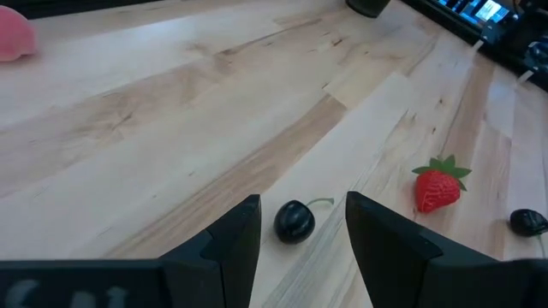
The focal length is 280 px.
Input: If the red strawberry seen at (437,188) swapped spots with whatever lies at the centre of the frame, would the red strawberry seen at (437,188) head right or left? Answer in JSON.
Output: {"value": "left"}
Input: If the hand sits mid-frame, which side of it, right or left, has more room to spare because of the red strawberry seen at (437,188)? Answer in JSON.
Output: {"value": "left"}
